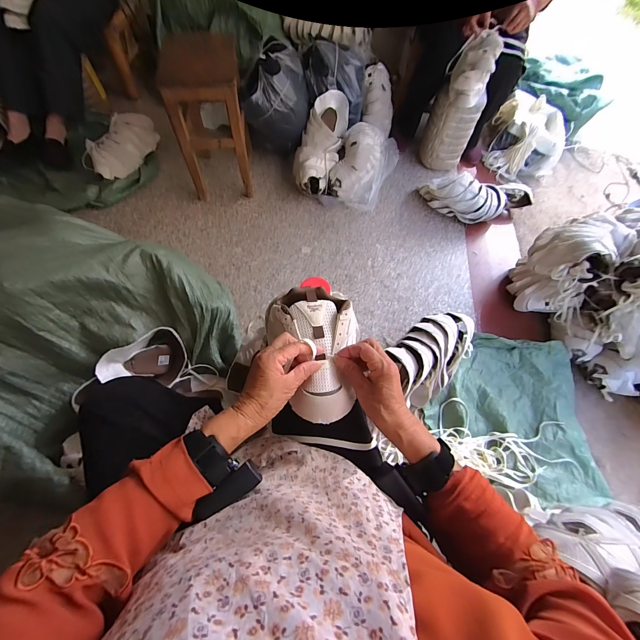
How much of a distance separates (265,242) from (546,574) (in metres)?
1.066

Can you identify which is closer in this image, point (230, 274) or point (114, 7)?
point (230, 274)

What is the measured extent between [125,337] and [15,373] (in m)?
0.220

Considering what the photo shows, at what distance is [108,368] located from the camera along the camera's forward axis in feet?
2.132

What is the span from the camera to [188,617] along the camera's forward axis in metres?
0.170

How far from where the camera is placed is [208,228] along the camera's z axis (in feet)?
3.621

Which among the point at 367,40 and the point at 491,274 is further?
the point at 367,40

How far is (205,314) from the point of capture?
789 millimetres

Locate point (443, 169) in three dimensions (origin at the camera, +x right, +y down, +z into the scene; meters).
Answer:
(0.580, -0.708, 1.358)

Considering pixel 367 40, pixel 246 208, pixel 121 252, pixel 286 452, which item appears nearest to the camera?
pixel 286 452

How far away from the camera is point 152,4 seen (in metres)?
1.336

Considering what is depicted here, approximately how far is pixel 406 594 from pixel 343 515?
8.9 cm

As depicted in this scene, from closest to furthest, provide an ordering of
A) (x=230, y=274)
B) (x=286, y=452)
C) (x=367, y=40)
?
(x=286, y=452)
(x=230, y=274)
(x=367, y=40)

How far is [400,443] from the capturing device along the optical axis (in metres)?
0.349

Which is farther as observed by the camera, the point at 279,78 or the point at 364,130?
the point at 364,130

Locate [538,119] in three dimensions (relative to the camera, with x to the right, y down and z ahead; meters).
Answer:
(1.097, -1.008, 1.454)

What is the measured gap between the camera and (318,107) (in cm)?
117.5

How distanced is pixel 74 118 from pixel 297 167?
94.8 cm

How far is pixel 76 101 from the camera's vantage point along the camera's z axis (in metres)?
1.182

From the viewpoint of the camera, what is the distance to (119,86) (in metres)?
1.391

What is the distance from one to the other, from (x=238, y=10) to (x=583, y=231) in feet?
5.297

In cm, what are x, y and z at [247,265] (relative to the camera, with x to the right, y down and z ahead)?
(-26.1, -19.4, 103.9)

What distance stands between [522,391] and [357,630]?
94.2 centimetres
